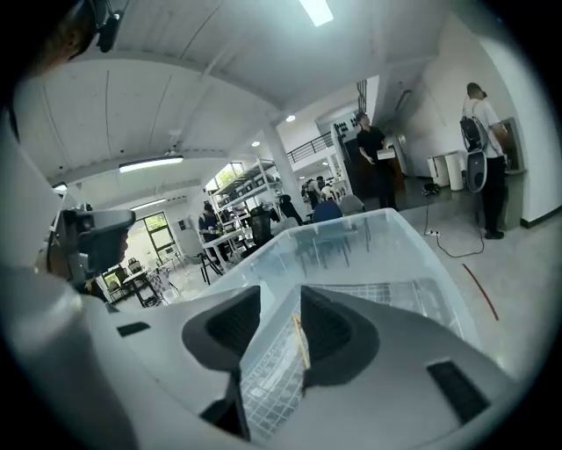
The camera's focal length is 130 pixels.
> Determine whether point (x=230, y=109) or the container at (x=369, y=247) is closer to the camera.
Between point (x=230, y=109) and the container at (x=369, y=247), the lens is nearest to the container at (x=369, y=247).
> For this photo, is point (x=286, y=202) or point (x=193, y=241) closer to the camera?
In the depth comparison of point (x=286, y=202) and point (x=193, y=241), the closer one is point (x=286, y=202).
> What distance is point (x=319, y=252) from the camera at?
Seen from the camera, point (x=319, y=252) lies at a depth of 0.54 m.
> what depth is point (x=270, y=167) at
From where the picture was taken, point (x=270, y=167) is about 2.70 m away.
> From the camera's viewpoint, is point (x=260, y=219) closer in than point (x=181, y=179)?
Yep.
